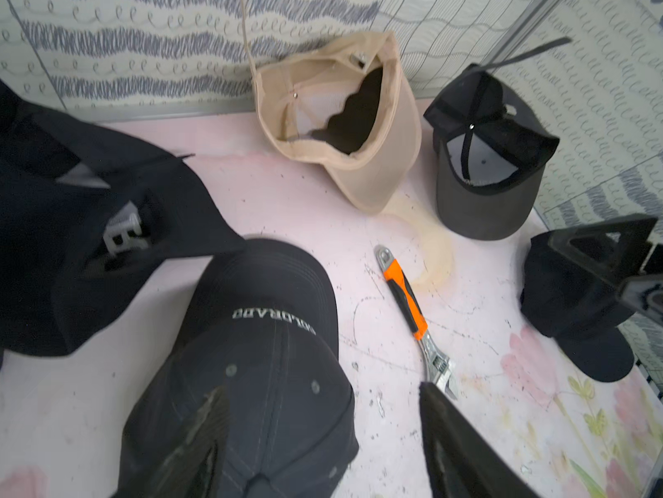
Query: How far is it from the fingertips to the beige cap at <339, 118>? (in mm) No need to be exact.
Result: 427 mm
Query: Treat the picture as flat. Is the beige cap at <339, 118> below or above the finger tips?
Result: above
